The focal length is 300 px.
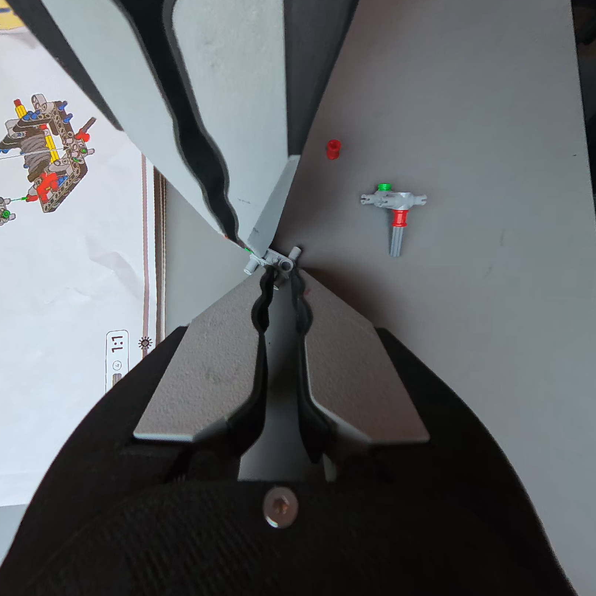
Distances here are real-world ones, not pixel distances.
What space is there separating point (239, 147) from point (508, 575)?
103mm

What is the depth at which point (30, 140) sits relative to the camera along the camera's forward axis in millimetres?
163

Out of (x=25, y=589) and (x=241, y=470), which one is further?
(x=241, y=470)

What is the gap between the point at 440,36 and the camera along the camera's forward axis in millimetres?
192

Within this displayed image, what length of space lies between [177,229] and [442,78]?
181 millimetres

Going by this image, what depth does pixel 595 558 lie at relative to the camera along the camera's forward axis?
0.127 m

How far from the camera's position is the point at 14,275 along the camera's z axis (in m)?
0.149

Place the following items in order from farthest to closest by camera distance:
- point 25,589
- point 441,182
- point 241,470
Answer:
point 441,182, point 241,470, point 25,589

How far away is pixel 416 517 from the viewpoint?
49 millimetres

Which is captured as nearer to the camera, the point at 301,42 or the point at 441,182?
the point at 301,42

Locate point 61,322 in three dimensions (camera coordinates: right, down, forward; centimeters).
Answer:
(-12.0, 1.3, 14.4)

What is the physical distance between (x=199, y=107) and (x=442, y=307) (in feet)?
0.442

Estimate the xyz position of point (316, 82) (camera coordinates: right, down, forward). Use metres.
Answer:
(0.004, -0.047, 0.066)

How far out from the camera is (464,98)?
18.1 cm

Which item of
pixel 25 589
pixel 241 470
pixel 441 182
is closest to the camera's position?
pixel 25 589

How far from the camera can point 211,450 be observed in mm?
64

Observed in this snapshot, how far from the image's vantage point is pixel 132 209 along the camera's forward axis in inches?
6.09

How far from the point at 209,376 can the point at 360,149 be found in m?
0.154

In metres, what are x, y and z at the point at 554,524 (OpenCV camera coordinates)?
(0.107, 0.095, 0.130)

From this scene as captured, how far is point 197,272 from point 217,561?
0.130 metres

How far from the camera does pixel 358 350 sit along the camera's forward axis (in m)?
0.088

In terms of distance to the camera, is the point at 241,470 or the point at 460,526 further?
the point at 241,470

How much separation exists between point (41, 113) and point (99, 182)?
6.1 centimetres
